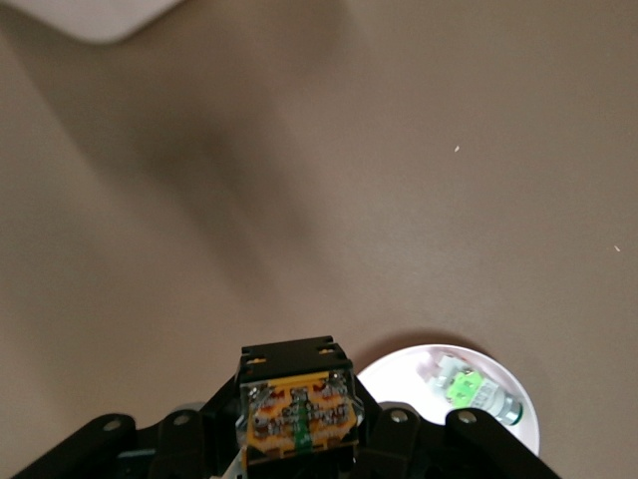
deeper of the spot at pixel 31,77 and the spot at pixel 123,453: The spot at pixel 31,77.
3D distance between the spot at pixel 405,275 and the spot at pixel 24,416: 37.2 centimetres.
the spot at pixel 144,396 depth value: 35.1 centimetres.
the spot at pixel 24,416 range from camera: 35.4 centimetres.
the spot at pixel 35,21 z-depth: 31.8 centimetres.
